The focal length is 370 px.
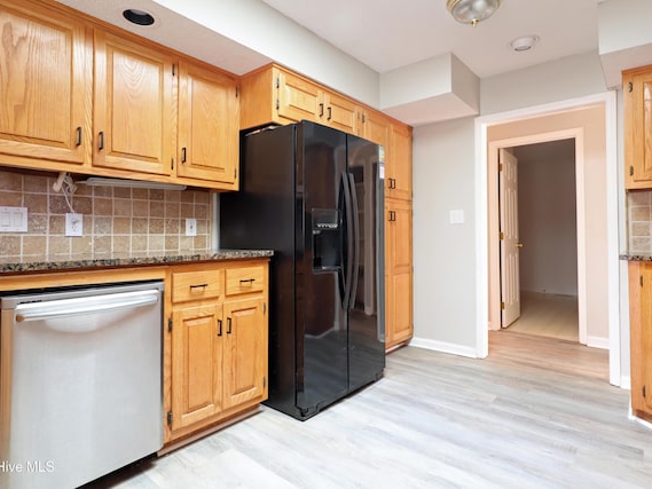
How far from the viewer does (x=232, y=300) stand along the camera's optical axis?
2.00 meters

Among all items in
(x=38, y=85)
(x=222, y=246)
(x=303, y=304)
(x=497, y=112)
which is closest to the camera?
(x=38, y=85)

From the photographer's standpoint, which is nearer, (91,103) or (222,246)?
(91,103)

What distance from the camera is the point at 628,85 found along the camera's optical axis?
2.36m

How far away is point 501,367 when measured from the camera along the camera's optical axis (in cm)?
310

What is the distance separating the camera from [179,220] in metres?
2.36

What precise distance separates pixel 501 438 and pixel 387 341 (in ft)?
4.60

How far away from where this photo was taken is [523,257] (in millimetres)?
7750

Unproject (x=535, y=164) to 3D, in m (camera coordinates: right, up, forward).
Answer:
(4.18, 1.60, 7.45)

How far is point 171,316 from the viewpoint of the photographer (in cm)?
173

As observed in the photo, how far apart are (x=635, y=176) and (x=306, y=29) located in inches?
90.9

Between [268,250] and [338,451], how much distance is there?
1.16 meters

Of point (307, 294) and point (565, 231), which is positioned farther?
point (565, 231)

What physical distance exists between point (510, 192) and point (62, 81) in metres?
4.64

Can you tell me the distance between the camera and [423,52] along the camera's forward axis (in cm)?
286

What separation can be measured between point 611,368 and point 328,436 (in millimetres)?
2222

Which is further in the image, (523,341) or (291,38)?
(523,341)

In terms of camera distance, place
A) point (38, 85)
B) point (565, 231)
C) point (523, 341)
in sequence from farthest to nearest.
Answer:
1. point (565, 231)
2. point (523, 341)
3. point (38, 85)

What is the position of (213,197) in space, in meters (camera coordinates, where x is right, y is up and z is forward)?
(-0.80, 0.33, 2.57)

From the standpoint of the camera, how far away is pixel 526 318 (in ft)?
16.2

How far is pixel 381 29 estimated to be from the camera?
2.53 meters

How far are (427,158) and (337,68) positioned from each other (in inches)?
53.3

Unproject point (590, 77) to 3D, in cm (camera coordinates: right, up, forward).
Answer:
(200, 127, 283)
